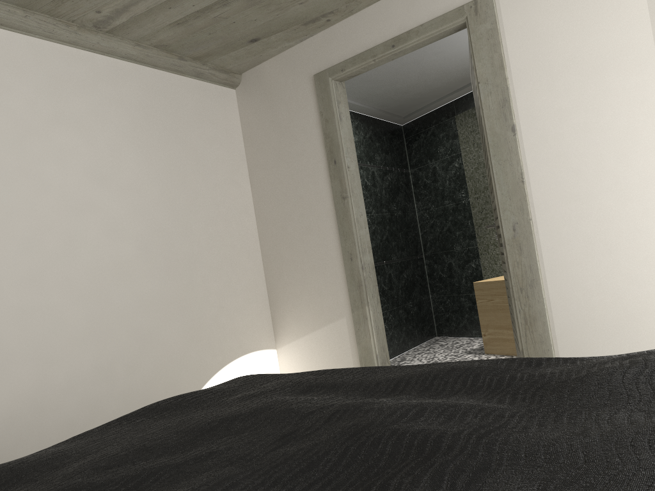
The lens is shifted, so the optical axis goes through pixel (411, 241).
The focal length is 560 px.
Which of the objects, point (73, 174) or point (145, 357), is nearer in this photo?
point (73, 174)

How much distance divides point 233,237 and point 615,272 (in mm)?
2835

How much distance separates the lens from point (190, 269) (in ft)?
12.9

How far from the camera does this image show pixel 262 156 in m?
4.50

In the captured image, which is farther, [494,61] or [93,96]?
[93,96]

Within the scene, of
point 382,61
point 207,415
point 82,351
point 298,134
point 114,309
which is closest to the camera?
point 207,415

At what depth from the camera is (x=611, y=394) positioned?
1.05m

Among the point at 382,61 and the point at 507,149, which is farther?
the point at 382,61

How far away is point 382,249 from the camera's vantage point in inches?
251

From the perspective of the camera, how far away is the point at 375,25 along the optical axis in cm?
371

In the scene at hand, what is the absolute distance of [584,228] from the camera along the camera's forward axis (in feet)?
9.94

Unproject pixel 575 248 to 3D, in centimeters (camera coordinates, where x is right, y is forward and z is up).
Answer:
(90, 306, -4)

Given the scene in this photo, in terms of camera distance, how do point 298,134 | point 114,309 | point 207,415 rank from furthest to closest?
point 298,134 → point 114,309 → point 207,415

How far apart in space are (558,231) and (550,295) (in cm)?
36

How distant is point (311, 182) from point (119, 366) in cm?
176

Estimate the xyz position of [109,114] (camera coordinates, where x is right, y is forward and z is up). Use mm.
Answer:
(-1925, 3561, 811)

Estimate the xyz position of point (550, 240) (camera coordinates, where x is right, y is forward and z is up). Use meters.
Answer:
(0.78, 3.12, 0.00)

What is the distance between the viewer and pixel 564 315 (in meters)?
3.10

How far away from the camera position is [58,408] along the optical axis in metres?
3.02

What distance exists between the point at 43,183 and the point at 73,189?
0.17m

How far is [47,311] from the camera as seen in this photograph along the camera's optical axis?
305 centimetres

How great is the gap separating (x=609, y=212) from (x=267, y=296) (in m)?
2.82

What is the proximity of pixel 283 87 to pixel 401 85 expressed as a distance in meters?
1.74
